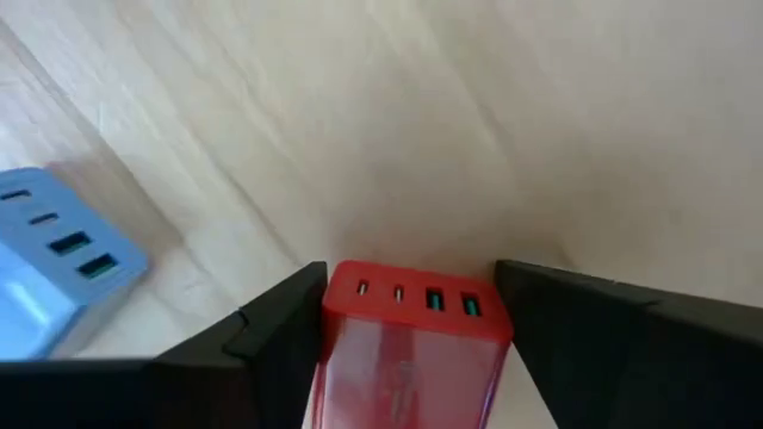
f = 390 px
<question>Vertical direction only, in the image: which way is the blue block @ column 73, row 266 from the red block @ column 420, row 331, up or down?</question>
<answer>Up</answer>
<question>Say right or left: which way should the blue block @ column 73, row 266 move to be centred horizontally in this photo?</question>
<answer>Right</answer>
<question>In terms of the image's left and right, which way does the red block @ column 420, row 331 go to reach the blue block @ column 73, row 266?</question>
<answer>Left</answer>
